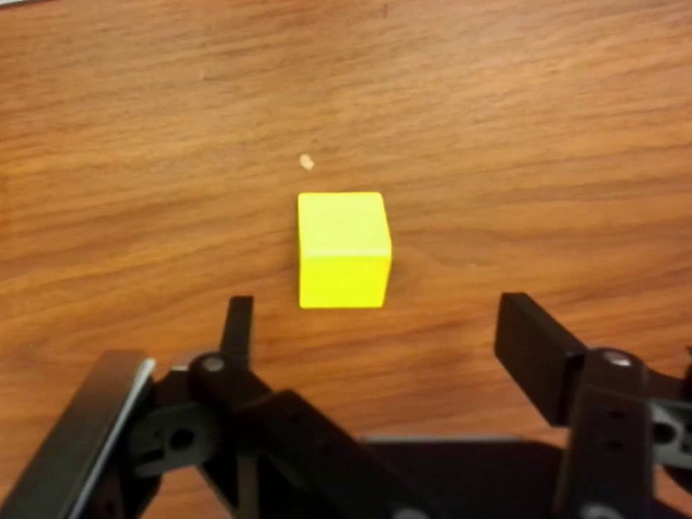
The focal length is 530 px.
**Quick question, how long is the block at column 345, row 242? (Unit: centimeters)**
4.1 cm

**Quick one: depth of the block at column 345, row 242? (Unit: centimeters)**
17.2 cm

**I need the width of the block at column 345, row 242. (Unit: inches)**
1.2 in

